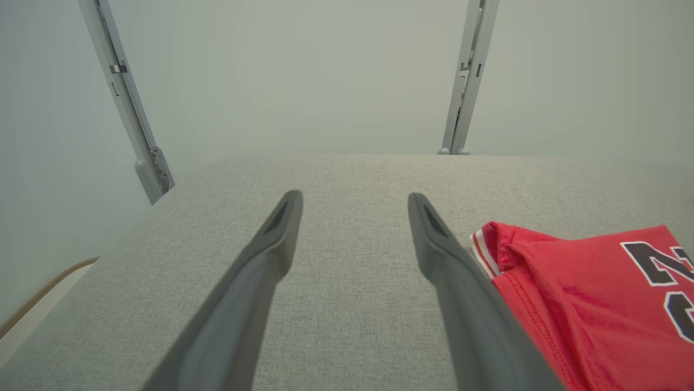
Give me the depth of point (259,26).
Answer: 0.719 m.
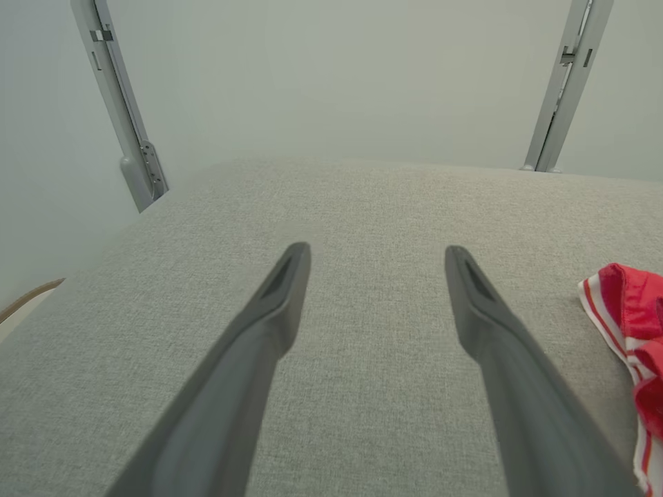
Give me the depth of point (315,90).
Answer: 0.776 m.
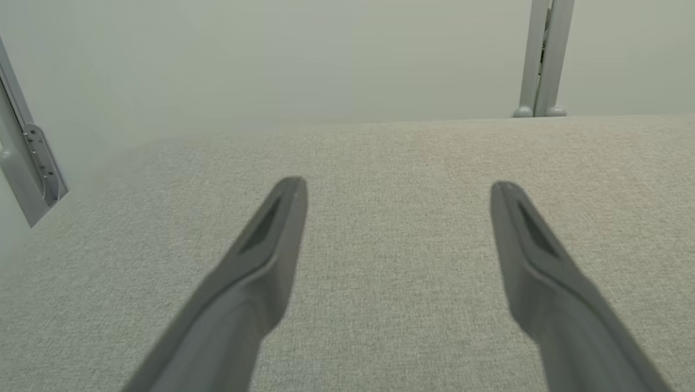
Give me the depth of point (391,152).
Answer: 0.474 m.
